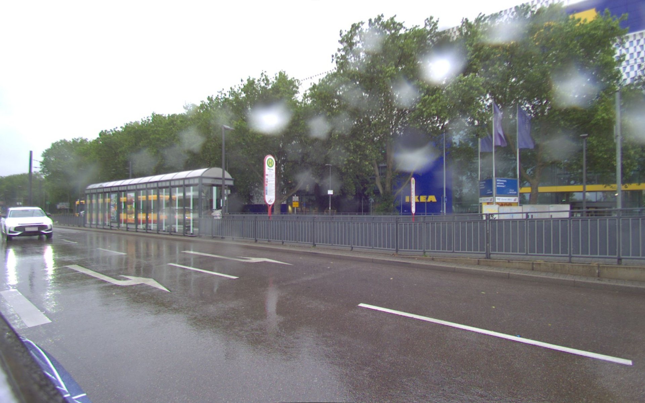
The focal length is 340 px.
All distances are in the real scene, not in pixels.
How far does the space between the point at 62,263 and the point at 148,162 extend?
53.4 m

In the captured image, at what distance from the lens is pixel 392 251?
874cm

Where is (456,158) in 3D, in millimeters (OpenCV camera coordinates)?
(15928, -4668, 38363)

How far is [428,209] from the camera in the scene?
58.7 meters

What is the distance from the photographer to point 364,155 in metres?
32.3

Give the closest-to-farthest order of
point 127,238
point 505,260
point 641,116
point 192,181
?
point 505,260 → point 192,181 → point 127,238 → point 641,116

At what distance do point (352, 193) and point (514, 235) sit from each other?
4304cm

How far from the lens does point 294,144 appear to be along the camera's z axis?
44.6 m

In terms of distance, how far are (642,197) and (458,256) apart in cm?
5077

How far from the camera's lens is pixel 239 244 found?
12219 mm

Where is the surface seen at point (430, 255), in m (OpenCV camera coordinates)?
(2.71, 1.29, 8.01)

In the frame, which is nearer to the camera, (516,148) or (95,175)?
(516,148)

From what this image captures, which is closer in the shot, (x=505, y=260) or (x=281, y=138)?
(x=505, y=260)

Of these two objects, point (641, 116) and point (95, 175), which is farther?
point (95, 175)

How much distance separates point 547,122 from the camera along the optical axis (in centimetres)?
3227

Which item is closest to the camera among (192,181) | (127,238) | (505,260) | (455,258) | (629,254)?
(629,254)

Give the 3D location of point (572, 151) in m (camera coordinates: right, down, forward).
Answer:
(22.40, -4.13, 29.46)

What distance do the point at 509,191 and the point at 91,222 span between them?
1351 inches

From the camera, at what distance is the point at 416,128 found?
2710 cm

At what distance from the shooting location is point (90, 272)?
7.90 meters

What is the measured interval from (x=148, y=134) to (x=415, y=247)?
195 ft

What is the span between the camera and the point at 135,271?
19299 mm

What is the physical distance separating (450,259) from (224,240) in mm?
9144
